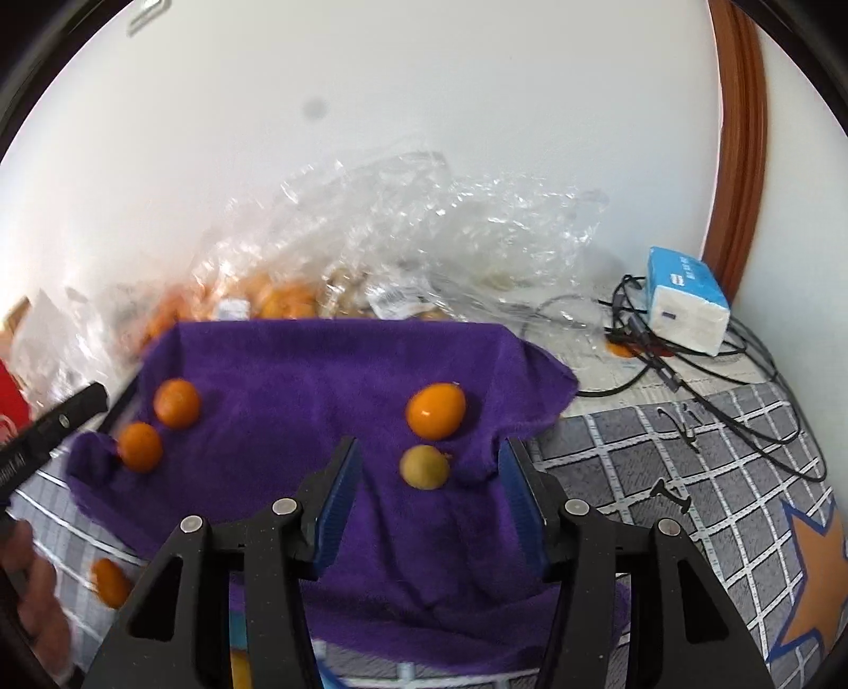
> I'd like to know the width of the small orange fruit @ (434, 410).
around 0.036 meters
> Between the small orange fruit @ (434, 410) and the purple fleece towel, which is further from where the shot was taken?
the small orange fruit
